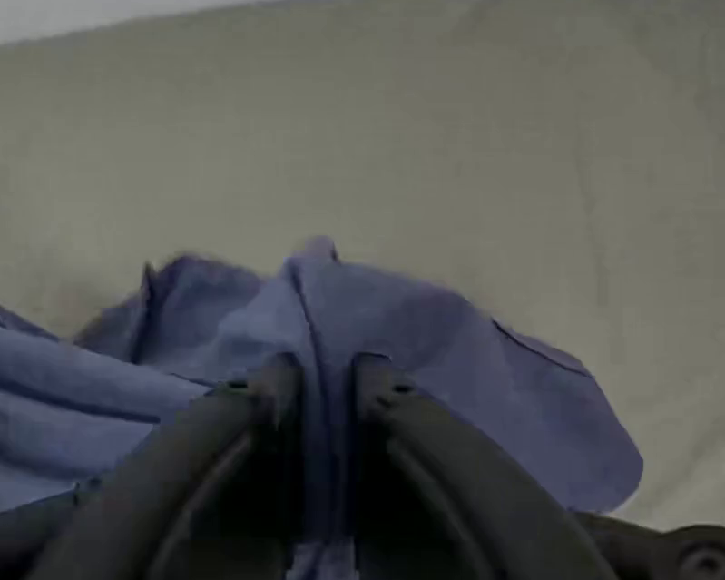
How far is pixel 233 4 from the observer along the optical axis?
802 mm

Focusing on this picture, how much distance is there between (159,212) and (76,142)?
0.214 m

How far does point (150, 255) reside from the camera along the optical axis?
0.447 metres

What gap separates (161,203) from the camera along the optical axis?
48.6 cm

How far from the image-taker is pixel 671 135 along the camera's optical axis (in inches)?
18.23

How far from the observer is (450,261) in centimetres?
41.6

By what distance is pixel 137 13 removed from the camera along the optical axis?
850 millimetres

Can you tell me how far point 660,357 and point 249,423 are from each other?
34.6 centimetres

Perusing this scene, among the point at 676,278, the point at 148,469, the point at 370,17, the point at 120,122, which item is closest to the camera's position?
the point at 148,469

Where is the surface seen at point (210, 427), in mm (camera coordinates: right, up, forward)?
(-25, -24, 84)

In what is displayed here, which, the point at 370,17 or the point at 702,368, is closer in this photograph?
the point at 702,368

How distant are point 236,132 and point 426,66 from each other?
0.251 m

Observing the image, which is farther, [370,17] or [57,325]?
[370,17]

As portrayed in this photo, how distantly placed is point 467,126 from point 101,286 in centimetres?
39.4

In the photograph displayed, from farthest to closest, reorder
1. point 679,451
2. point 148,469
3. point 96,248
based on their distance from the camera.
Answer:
point 96,248, point 679,451, point 148,469

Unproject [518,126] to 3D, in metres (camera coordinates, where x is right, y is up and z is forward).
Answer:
(0.165, 0.163, 0.502)

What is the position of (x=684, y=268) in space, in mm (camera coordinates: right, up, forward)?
(263, 1, 377)

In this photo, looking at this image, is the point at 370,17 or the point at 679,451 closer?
the point at 679,451

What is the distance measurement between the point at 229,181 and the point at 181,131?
125mm

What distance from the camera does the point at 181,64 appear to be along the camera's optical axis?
668 millimetres

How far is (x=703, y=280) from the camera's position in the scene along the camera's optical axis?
36.7cm

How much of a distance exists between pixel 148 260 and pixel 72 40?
0.670 meters

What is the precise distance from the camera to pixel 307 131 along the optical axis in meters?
0.537
